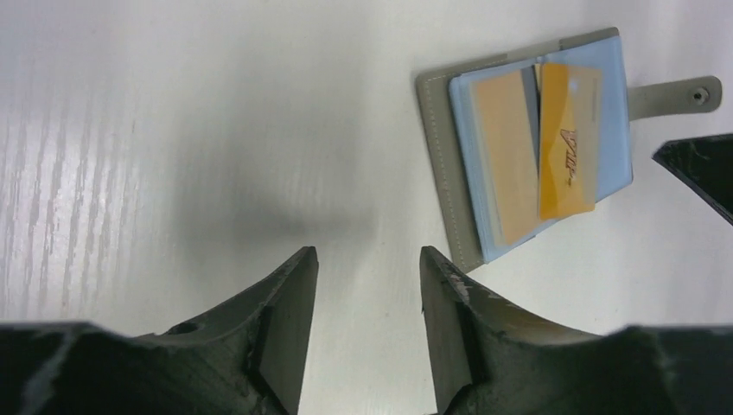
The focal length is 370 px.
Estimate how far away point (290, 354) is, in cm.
9.5
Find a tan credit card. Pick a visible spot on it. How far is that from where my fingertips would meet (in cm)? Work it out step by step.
Where the fingertips would meet: at (367, 255), depth ≈ 14.9 cm
Tan credit card: at (571, 82), depth ≈ 21.2 cm
Ahead = object depth - fingertip depth = 21.2 - 14.9 = 6.3 cm
Right of the fingertips ≈ 11.6 cm
Down from the fingertips ≈ -9.1 cm
Total distance = √(ahead² + right² + down²) = √(6.3² + 11.6² + (-9.1)²) = 16.0 cm
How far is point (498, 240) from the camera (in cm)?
19.7
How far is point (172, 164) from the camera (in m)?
0.135
